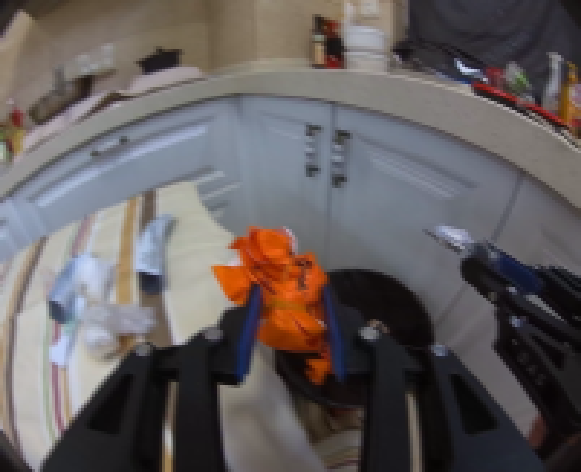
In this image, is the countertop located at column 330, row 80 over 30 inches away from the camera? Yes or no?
No

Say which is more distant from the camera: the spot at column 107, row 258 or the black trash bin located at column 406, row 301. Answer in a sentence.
As for the spot at column 107, row 258 and the black trash bin located at column 406, row 301, the farther away is the black trash bin located at column 406, row 301.

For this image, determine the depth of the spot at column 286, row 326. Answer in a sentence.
Seen from the camera, the spot at column 286, row 326 lies at a depth of 4.1 inches.

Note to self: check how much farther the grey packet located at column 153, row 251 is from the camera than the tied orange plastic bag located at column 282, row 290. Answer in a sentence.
The grey packet located at column 153, row 251 is more remote from the camera than the tied orange plastic bag located at column 282, row 290 by 3.8 inches.

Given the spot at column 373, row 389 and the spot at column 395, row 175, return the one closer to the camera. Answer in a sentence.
Out of the spot at column 373, row 389 and the spot at column 395, row 175, closest to the camera is the spot at column 373, row 389.

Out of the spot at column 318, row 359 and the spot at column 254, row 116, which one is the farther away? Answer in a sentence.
Of the spot at column 318, row 359 and the spot at column 254, row 116, the camera is farther from the spot at column 254, row 116.

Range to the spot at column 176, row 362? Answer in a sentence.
In this image, the depth of the spot at column 176, row 362 is roughly 2.6 inches.

